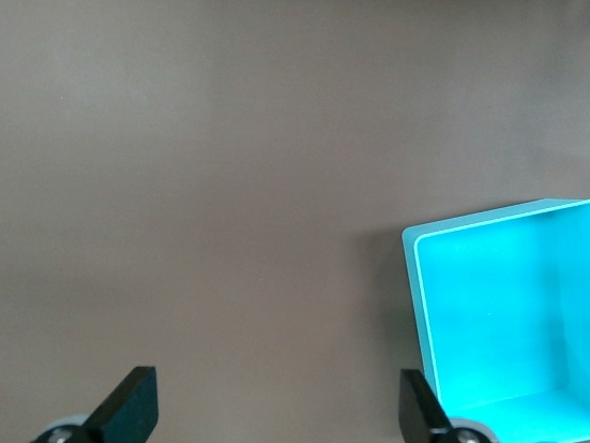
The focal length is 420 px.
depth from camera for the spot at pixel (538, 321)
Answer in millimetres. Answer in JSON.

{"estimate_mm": 605}

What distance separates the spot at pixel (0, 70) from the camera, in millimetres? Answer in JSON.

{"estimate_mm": 555}

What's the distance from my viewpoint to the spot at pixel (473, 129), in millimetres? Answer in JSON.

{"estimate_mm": 563}

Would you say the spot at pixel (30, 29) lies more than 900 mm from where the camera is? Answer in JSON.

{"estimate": false}

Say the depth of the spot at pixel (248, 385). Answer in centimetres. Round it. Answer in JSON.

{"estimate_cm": 63}

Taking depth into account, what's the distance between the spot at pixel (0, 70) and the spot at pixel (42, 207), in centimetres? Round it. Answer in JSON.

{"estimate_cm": 18}

